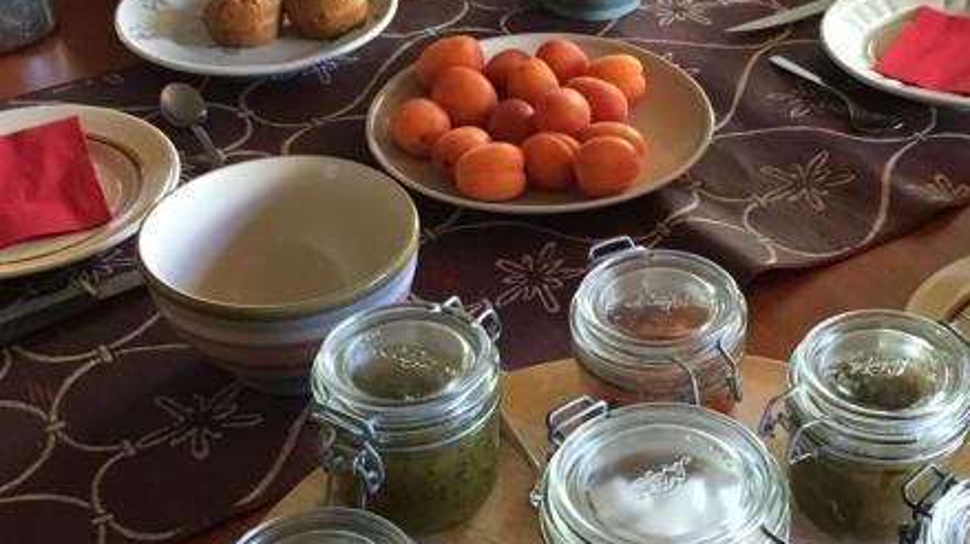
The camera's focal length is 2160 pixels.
How long is the bowl of apricot at (x=535, y=122) in actual size? Tell me briefly.

Physically, the bowl of apricot at (x=535, y=122) is about 0.22 m in length.

Need depth of the bowl of apricot at (x=535, y=122) from the camera. Tell me briefly.

Measured from the camera, the bowl of apricot at (x=535, y=122) is 1.34 m away.

